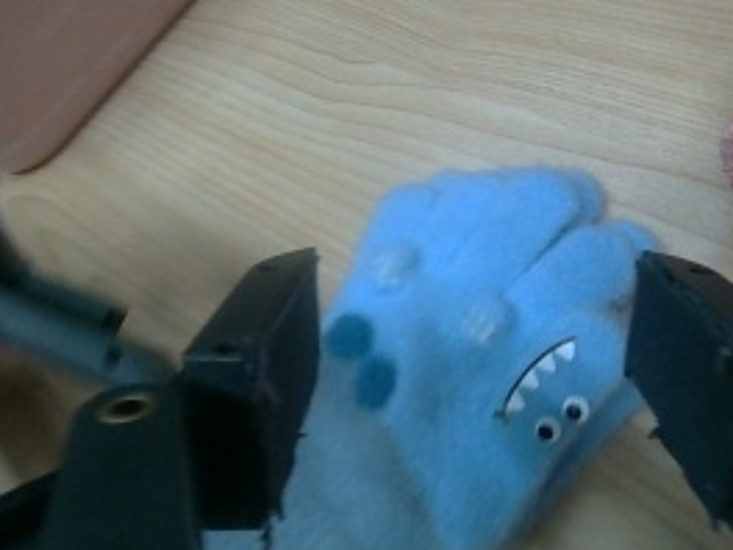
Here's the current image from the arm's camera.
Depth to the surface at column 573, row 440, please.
Maybe 127 mm.
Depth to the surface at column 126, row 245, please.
Maybe 246 mm.
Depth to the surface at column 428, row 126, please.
Maybe 206 mm.
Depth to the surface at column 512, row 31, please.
Maybe 208 mm.
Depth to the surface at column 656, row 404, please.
Maybe 88 mm.
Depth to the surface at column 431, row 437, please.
Maybe 137 mm.
